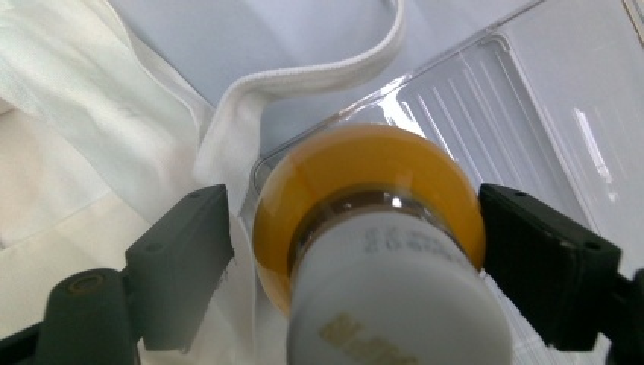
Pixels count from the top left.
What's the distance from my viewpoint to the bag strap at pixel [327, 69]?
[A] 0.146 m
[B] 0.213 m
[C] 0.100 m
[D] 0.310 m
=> [A] 0.146 m
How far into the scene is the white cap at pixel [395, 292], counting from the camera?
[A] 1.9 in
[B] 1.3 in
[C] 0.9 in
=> [A] 1.9 in
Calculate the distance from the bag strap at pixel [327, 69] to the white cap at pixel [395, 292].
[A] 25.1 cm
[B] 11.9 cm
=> [B] 11.9 cm
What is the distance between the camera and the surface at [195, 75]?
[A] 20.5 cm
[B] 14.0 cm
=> [A] 20.5 cm
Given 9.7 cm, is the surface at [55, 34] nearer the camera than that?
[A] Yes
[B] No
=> [B] No
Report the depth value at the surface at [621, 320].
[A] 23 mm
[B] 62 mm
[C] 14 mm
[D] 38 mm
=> [B] 62 mm
